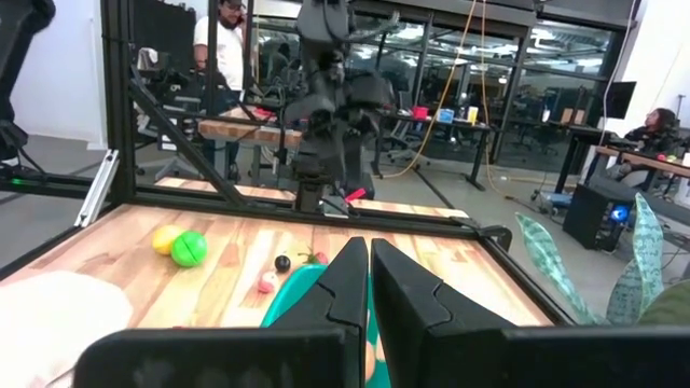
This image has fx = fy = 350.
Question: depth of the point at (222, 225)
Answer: 24.7 inches

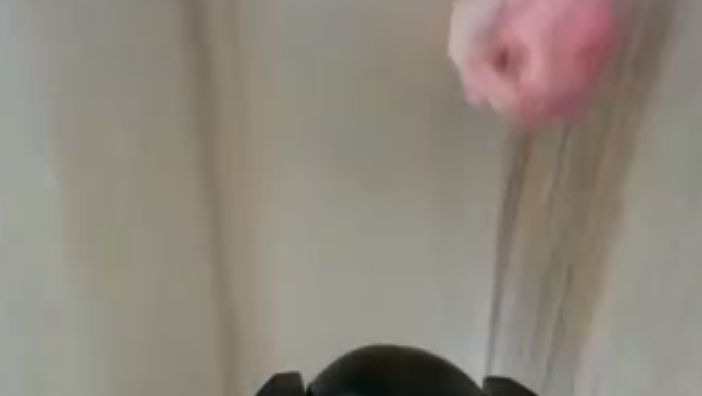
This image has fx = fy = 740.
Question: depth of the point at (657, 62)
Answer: 5.3 inches

